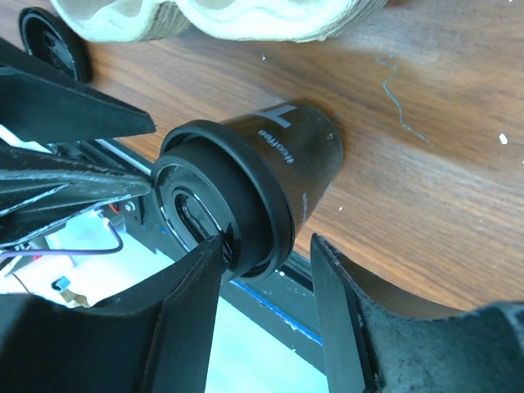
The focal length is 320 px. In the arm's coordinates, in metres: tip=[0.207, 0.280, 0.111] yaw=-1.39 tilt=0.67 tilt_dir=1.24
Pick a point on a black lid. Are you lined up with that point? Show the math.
Black lid: at (47, 38)
Going straight down, the gripper lands at: (265, 240)
Error right in the image ≈ -0.348 m
Error up in the image ≈ 0.059 m
Image right, in the arm's axes = (cos(yaw), sin(yaw)) = (cos(-1.39), sin(-1.39)) = (0.180, -0.984)
Image up, in the arm's axes = (-sin(yaw), cos(yaw)) = (0.984, 0.180)
Move = error right × image right + error up × image up = -0.348 × (0.180, -0.984) + 0.059 × (0.984, 0.180) = (-0.005, 0.353) m
Target = tip + move = (0.207, 0.280) + (-0.005, 0.353) = (0.202, 0.633) m
Length of the move = √((-0.005)² + 0.353²) = 0.353 m
Lined up (within 0.02 m)? 0.353 ≥ 0.02, so no
